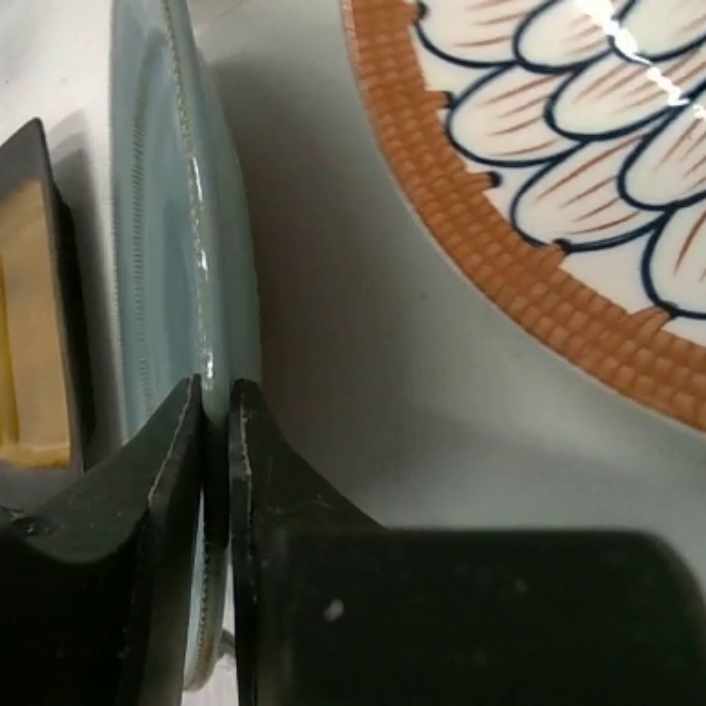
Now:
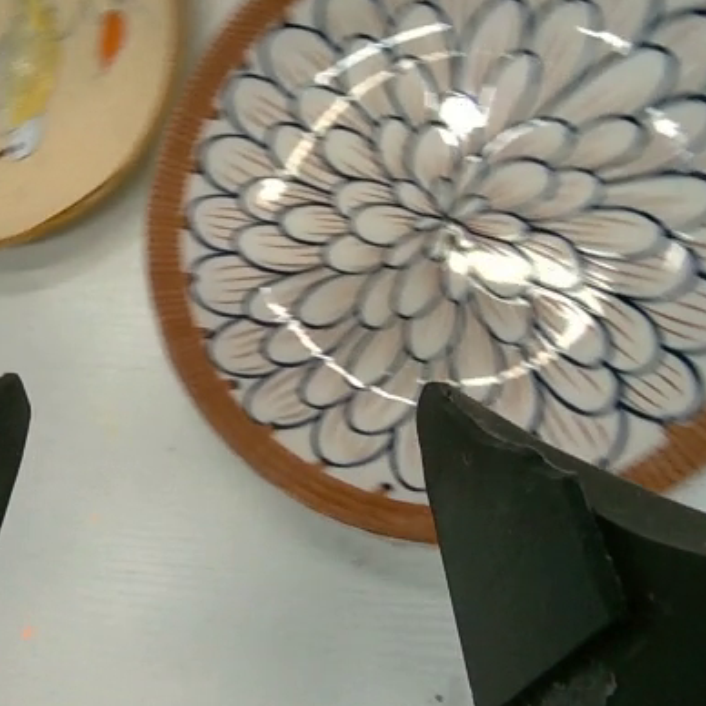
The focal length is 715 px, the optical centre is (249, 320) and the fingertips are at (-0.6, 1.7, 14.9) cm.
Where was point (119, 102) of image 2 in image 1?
out of view
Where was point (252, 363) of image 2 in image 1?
[528, 140]
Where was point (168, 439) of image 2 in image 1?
[415, 280]
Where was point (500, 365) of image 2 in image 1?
out of view
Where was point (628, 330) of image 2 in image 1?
out of view
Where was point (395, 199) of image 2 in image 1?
out of view
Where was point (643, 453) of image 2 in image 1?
out of view
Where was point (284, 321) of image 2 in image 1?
[590, 57]
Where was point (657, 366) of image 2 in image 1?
out of view
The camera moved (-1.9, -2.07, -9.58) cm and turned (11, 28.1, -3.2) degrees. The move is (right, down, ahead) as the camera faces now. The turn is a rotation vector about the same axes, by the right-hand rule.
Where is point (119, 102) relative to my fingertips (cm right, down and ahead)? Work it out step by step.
Match in image 1: out of view, so can't triangulate
Depth by eye ≈ 31.0 cm
Right of the camera = (x - centre x) × depth / focal length = (119 - 249) × 31.0 / 715 = -5.6 cm
Down from the camera = (y - centre y) × depth / focal length = (102 - 320) × 31.0 / 715 = -9.5 cm
Offset = (right, down, depth) - fingertips = (-5.6, -9.5, 31.0) - (-0.6, 1.7, 14.9) = (-5.0, -11.2, 16.1) cm
Between the fingers? no
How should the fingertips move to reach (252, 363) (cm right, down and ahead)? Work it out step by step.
Match in image 1: (528, 140)
Lens distortion: small
Corrected for the turn = (528, 140) rotated by (-11, -28.1, 3.2) degrees = (166, 295)
Parallax in x = 166 - 252 = -86 px
Pixels from centre = 166 - 249 = -83 px
Depth = (focal length × move right - pixels from centre × move ahead) / parallax = (715 × (-1.9) - (-83) × (-9.58)) / (-86) = (-1358.5 - 795.14) / (-86) = -2153.64 / (-86) = 25.0 cm
Right of the camera = (x - centre x) × depth / focal length = (252 - 249) × 25.0 / 715 = 0.1 cm
Down from the camera = (y - centre y) × depth / focal length = (363 - 320) × 25.0 / 715 = 1.5 cm
Offset = (right, down, depth) - fingertips = (0.1, 1.5, 25.0) - (-0.6, 1.7, 14.9) = (0.7, -0.2, 10.1) cm
Between the fingers? no
